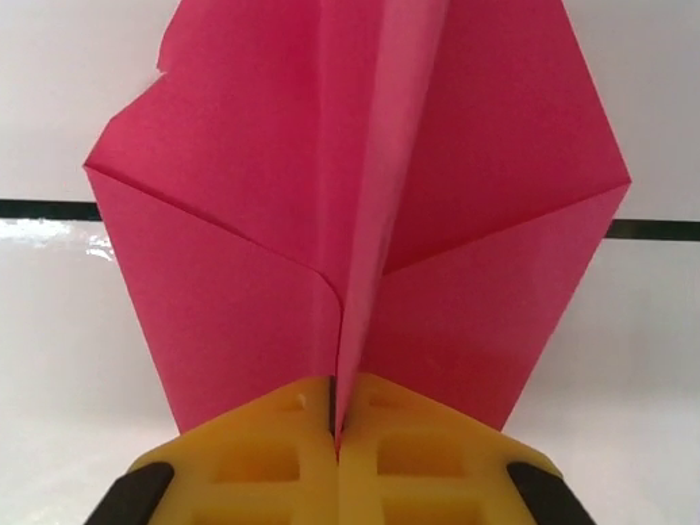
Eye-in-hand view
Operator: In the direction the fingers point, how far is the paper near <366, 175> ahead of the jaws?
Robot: 0.029 m
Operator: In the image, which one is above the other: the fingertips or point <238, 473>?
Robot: the fingertips
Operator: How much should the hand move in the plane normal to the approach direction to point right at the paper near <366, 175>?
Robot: right by 0.006 m, then up by 0.031 m
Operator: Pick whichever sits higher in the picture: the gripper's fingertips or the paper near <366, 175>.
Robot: the paper near <366, 175>
